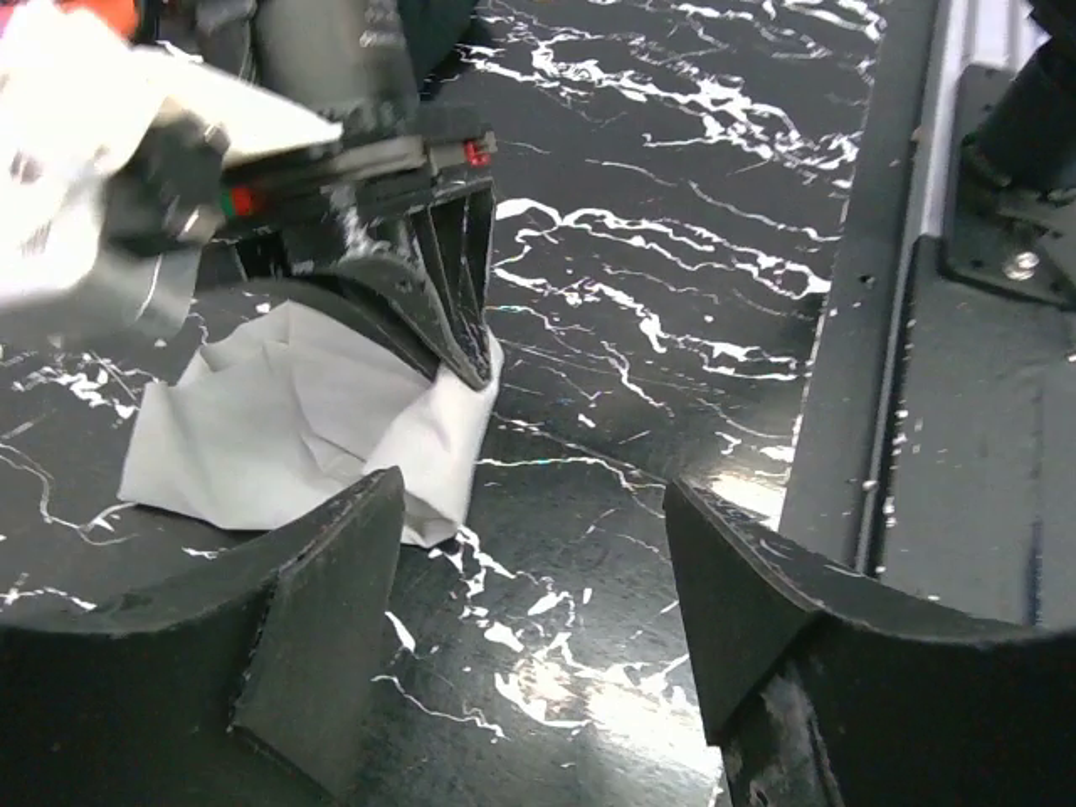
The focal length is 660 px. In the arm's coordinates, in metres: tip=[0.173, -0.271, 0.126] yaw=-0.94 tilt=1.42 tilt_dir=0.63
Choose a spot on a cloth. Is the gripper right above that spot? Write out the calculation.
Cloth: pixel (293, 407)
Where the gripper would land: (528, 623)
Error right in the image: about -0.106 m
Error up in the image: about 0.090 m
Image right, in the arm's axes = (cos(yaw), sin(yaw)) = (cos(-0.94), sin(-0.94)) = (0.590, -0.808)
Image up, in the arm's axes = (-sin(yaw), cos(yaw)) = (0.808, 0.590)
Move = error right * image right + error up * image up = -0.106 * (0.590, -0.808) + 0.090 * (0.808, 0.590) = (0.010, 0.139) m
Goal = tip + move = (0.173, -0.271) + (0.010, 0.139) = (0.183, -0.132) m
Length of the move = sqrt(0.010^2 + 0.139^2) = 0.139 m
Lined up (within 0.02 m)? 0.139 >= 0.02, so no
